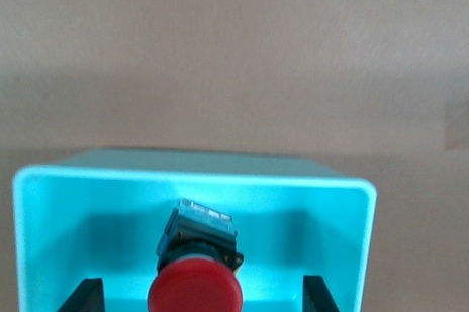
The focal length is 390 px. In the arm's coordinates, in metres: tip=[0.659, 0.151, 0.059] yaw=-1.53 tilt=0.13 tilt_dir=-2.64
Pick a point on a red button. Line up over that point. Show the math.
Red button: at (194, 302)
Where the gripper would land: (204, 290)
Gap right in the image ≈ -0.004 m
Gap up in the image ≈ 0.003 m
Image right, in the arm's axes = (cos(yaw), sin(yaw)) = (cos(-1.53), sin(-1.53)) = (0.041, -0.999)
Image up, in the arm's axes = (-sin(yaw), cos(yaw)) = (0.999, 0.041)
Move = gap right * image right + gap up * image up = -0.004 * (0.041, -0.999) + 0.003 * (0.999, 0.041) = (0.003, 0.004) m
Goal = tip + move = (0.659, 0.151) + (0.003, 0.004) = (0.662, 0.155) m
Distance to move = sqrt(0.003^2 + 0.004^2) = 0.005 m
Lined up before moving (within 0.02 m)? 0.005 < 0.02, so yes
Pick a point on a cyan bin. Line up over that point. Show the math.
Cyan bin: at (196, 174)
Where the gripper would land: (204, 290)
Gap right in the image ≈ -0.002 m
Gap up in the image ≈ 0.050 m
Image right, in the arm's axes = (cos(yaw), sin(yaw)) = (cos(-1.53), sin(-1.53)) = (0.041, -0.999)
Image up, in the arm's axes = (-sin(yaw), cos(yaw)) = (0.999, 0.041)
Move = gap right * image right + gap up * image up = -0.002 * (0.041, -0.999) + 0.050 * (0.999, 0.041) = (0.050, 0.004) m
Goal = tip + move = (0.659, 0.151) + (0.050, 0.004) = (0.709, 0.155) m
Distance to move = sqrt(0.050^2 + 0.004^2) = 0.050 m
Lined up before moving (within 0.02 m)? 0.050 >= 0.02, so no
